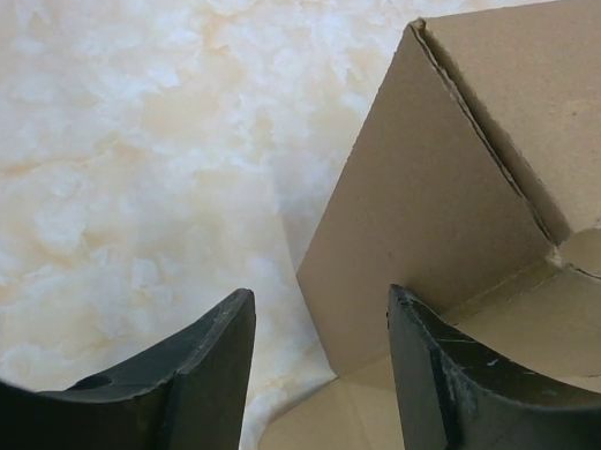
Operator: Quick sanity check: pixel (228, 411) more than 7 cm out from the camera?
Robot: Yes
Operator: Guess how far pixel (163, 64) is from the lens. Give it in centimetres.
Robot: 29.8
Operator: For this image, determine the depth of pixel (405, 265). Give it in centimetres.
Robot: 14.1
